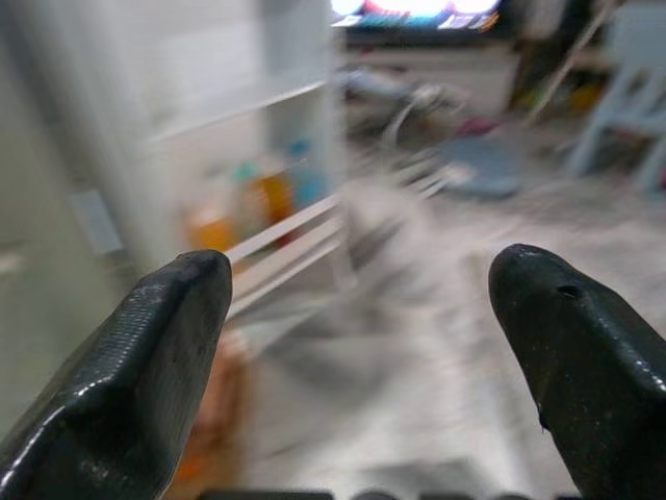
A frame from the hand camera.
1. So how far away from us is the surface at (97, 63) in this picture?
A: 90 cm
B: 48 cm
B
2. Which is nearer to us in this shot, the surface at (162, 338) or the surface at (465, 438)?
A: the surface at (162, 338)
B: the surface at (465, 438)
A
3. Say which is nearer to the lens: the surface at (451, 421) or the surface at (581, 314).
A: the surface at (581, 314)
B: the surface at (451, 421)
A
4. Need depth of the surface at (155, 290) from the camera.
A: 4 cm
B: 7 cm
B
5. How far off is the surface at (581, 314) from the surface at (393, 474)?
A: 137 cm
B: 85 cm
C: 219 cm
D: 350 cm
B
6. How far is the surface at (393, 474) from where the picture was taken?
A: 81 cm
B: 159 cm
A
